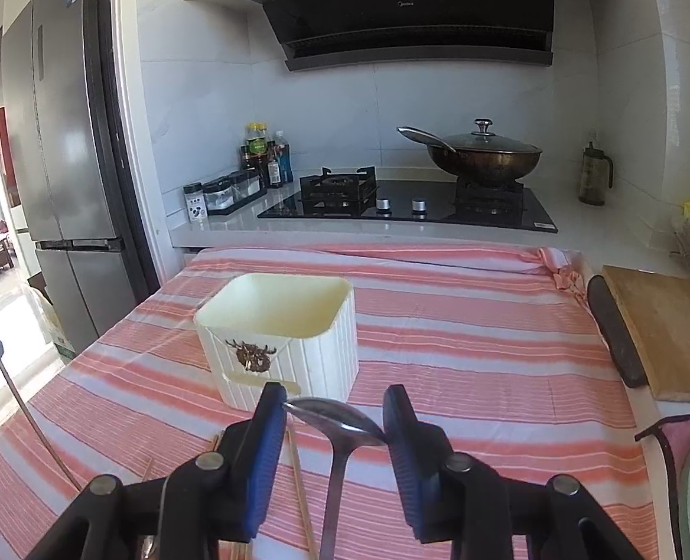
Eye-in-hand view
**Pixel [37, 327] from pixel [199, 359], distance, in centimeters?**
~327.0 cm.

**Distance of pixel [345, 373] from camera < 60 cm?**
Yes.

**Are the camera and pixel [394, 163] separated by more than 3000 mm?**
No.

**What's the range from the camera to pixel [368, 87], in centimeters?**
~114.6 cm.

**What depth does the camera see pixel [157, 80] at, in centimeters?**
~80.3 cm.

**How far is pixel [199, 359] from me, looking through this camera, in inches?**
~19.8 in.

